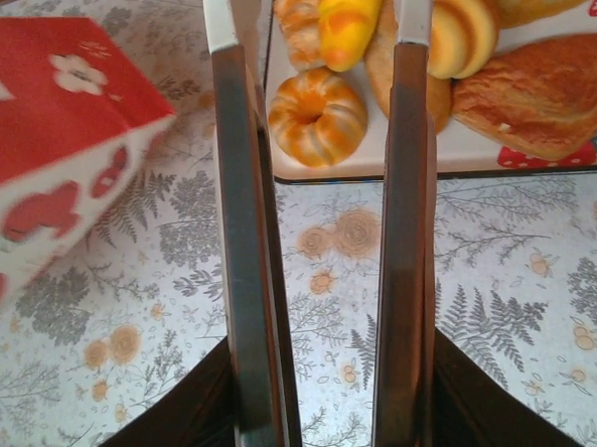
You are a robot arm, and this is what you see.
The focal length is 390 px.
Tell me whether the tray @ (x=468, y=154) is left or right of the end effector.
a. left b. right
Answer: b. right
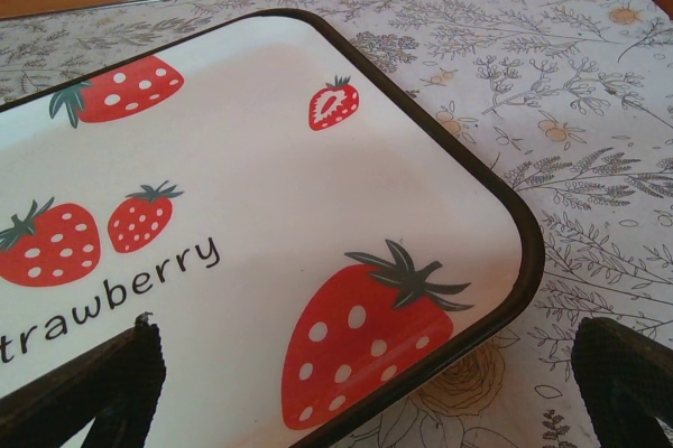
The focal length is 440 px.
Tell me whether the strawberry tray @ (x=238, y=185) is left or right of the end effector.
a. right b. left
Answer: b. left
